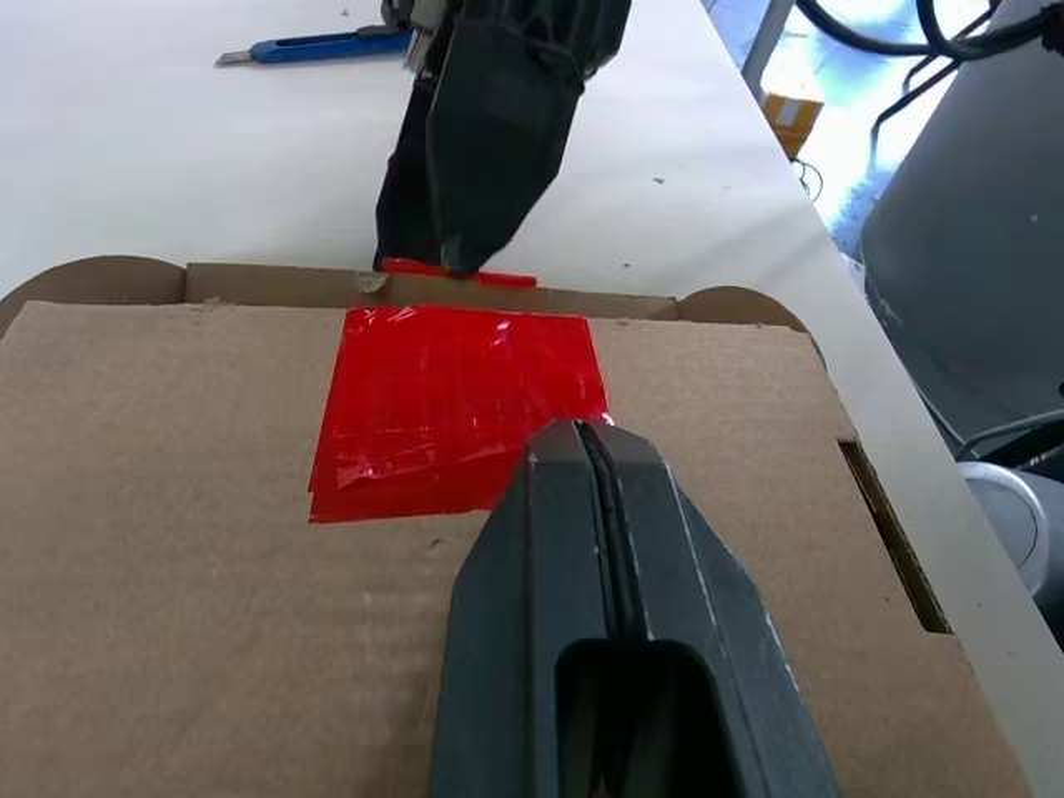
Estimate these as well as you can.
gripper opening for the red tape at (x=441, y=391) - 47 mm
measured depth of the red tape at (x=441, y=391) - 114 mm
